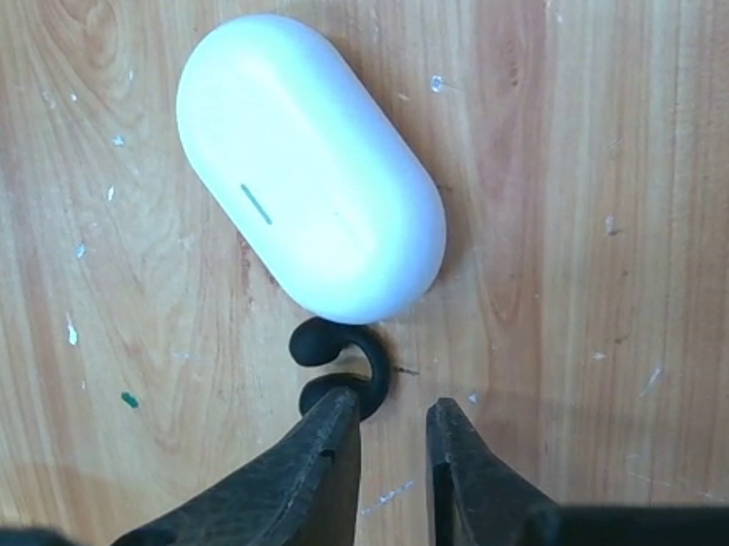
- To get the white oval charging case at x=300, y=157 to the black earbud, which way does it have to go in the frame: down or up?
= down
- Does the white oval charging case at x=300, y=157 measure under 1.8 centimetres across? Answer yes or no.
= No
